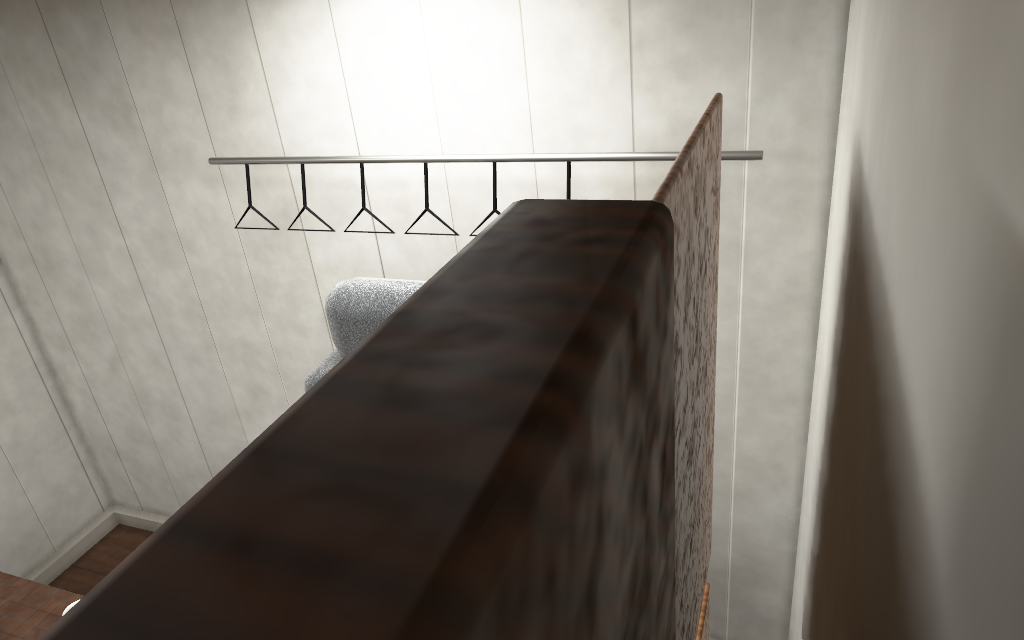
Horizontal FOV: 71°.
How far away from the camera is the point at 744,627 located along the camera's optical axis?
8.852 feet

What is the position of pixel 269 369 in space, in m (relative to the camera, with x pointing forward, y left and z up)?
(2.974, 1.003, -0.205)

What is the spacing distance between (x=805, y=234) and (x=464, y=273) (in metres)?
1.892

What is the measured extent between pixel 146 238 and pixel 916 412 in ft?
9.813

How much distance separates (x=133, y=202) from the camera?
2.808 meters

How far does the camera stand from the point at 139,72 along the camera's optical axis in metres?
2.506

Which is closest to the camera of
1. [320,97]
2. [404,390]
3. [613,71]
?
[404,390]

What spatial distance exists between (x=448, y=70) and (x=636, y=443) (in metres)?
2.003

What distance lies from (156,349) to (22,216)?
2.578 ft

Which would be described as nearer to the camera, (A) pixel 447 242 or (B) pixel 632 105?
(B) pixel 632 105

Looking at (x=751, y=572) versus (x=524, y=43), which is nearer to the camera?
(x=524, y=43)

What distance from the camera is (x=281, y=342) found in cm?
287.5

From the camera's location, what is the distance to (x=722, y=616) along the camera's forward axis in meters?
2.712

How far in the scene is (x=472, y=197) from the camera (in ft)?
7.442

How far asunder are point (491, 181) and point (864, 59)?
126.1cm

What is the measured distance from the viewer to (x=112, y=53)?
251.0cm

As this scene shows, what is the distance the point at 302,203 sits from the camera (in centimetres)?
251.7

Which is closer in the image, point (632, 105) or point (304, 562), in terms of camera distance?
point (304, 562)

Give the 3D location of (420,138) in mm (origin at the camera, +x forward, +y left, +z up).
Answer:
(2238, 285, 565)

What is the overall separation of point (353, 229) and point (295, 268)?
1.093 feet

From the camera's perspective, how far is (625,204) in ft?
1.034

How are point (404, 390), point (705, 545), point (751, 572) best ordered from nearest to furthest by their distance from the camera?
point (404, 390) → point (705, 545) → point (751, 572)

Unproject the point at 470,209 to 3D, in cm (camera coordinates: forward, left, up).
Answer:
(229.1, 13.2, 35.2)
